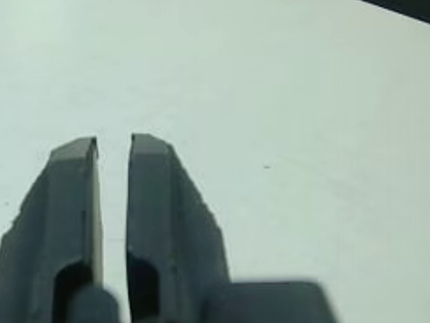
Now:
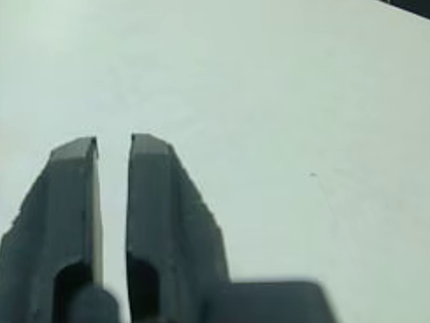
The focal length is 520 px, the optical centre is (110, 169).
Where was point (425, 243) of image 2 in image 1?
[377, 229]
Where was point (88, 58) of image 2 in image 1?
[44, 58]
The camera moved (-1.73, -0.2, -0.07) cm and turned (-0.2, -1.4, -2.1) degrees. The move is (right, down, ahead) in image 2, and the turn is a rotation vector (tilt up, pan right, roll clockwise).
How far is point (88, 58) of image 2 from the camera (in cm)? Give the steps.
Same point in image 1: (44, 58)
Lens distortion: small
Corrected for the turn = (44, 58) rotated by (0.2, 1.4, 2.1) degrees = (61, 54)
Disparity in x = 61 - 88 = -27 px
Pixels from centre = 61 - 110 = -49 px
Depth = (focal length * move right - pixels from centre * move ahead) / disparity = (520 * (-1.73) - (-49) * (-0.07)) / (-27) = (-899.6 - 3.43) / (-27) = -903.03 / (-27) = 33.4 cm
